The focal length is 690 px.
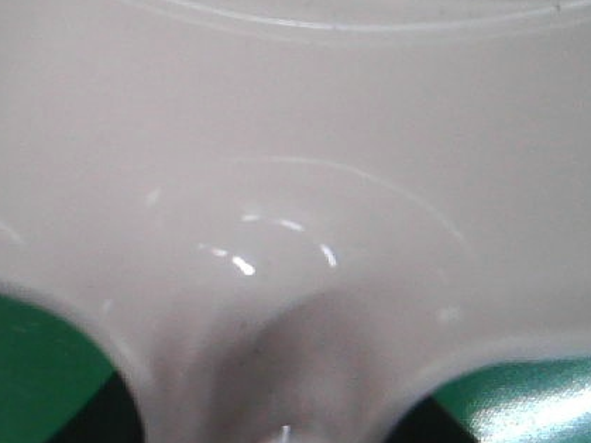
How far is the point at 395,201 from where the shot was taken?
12.4 cm

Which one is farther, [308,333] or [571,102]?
[571,102]

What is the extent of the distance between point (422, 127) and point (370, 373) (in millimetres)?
45

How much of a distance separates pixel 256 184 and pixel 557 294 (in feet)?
0.194

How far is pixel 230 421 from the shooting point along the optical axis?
100 millimetres

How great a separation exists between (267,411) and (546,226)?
0.220ft

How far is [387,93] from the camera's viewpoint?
0.124m

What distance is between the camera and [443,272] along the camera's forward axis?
4.72 inches

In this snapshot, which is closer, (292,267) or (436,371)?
(292,267)

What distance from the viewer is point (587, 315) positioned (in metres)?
0.150

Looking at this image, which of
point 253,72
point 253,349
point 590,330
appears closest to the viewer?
point 253,349

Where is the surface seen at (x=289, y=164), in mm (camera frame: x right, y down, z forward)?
(-1, -11, 135)

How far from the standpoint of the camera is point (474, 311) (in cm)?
12.4

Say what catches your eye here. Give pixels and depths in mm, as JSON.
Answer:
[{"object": "pan", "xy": [279, 106], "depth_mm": 132}]

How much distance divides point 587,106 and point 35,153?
100 mm

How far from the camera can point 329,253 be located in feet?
0.386

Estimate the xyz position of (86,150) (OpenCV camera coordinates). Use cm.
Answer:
(-3.6, -1.2, 12.0)

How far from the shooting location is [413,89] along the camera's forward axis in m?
0.123
